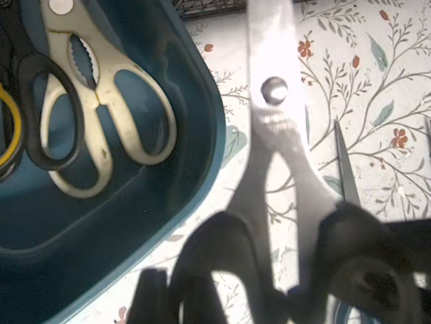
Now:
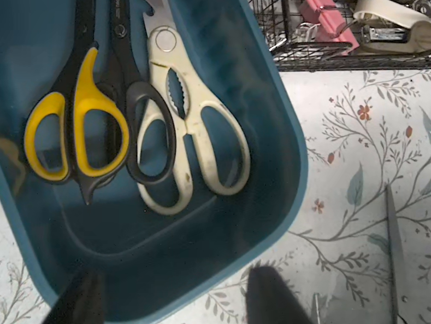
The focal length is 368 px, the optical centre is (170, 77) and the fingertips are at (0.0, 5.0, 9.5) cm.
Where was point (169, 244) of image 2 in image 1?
[99, 224]
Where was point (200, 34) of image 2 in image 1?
out of view
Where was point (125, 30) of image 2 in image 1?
out of view
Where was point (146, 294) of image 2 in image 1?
[75, 283]
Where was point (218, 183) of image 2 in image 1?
[142, 152]
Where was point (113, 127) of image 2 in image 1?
[6, 112]
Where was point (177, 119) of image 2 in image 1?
[84, 90]
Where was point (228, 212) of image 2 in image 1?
[160, 180]
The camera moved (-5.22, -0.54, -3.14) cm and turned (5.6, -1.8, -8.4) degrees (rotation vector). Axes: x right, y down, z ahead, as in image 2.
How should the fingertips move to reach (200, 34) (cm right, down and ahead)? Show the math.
Same point in image 1: out of view, so can't triangulate
Depth ≈ 27.5 cm
Right of the camera ≈ 2.2 cm
Down from the camera ≈ -3.0 cm
From the fingertips = (right, down, depth) - fingertips = (2.2, -3.0, 27.5) - (0.0, 5.0, 9.5) = (2.2, -8.0, 18.0) cm
Is that point where the fingertips would close? no
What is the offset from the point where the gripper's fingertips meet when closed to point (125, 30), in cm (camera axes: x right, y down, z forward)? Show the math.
Same point in image 1: out of view, so can't triangulate
Depth ≈ 26.0 cm
Right of the camera ≈ -3.2 cm
Down from the camera ≈ -3.0 cm
From the fingertips = (right, down, depth) - fingertips = (-3.2, -3.0, 26.0) - (0.0, 5.0, 9.5) = (-3.2, -8.0, 16.5) cm
Is that point where the fingertips would close? no
